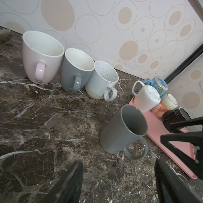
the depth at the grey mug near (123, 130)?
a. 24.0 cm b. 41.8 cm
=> a
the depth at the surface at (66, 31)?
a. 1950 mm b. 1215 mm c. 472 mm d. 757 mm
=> c
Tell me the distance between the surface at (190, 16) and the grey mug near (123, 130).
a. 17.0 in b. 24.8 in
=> b
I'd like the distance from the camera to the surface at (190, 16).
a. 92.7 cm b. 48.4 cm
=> b
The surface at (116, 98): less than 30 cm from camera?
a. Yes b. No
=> b
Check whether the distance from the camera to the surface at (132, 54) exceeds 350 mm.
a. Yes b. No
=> a
